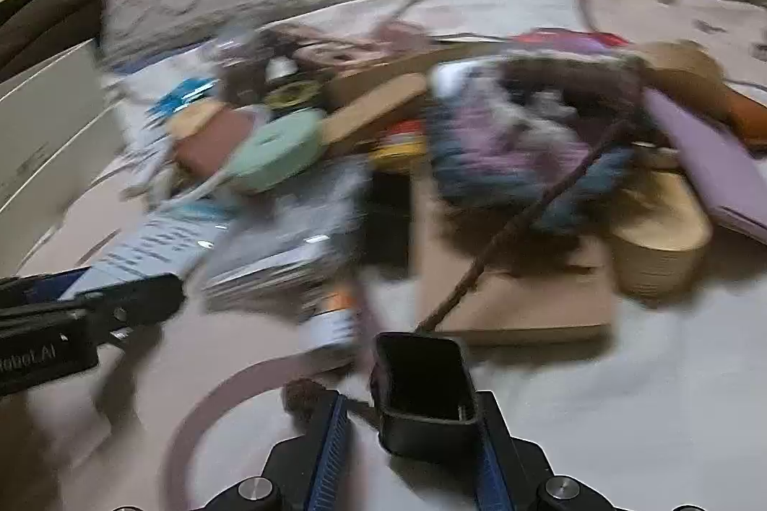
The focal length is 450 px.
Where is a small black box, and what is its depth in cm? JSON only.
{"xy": [424, 408], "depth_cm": 10.4}
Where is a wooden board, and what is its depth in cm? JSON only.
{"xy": [518, 279], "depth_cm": 13.5}
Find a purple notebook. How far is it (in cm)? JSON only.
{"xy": [727, 177], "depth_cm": 13.5}
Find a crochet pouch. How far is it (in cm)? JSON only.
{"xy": [518, 134], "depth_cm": 12.7}
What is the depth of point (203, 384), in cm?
14.4
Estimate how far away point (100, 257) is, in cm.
22.4
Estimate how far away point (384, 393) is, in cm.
10.6
